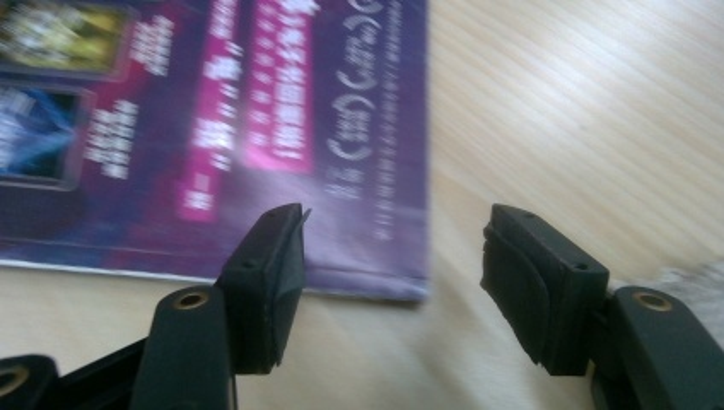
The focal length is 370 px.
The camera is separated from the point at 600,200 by 142mm.
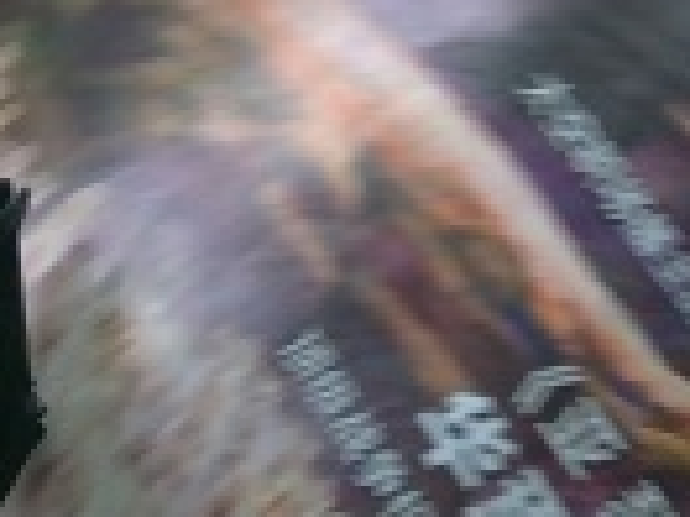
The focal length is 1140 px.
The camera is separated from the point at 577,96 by 117mm.
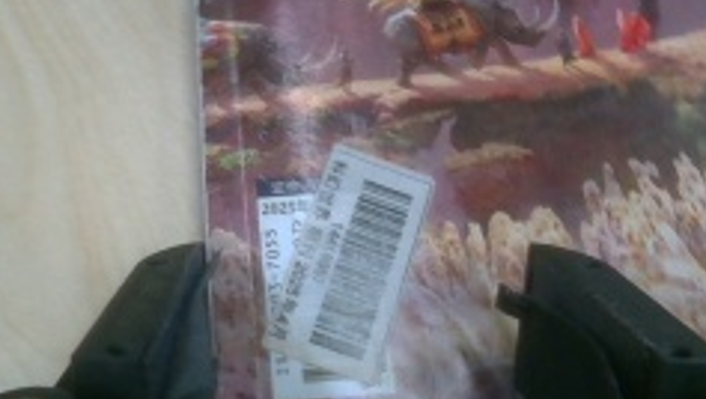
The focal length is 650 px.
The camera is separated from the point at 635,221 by 126mm.
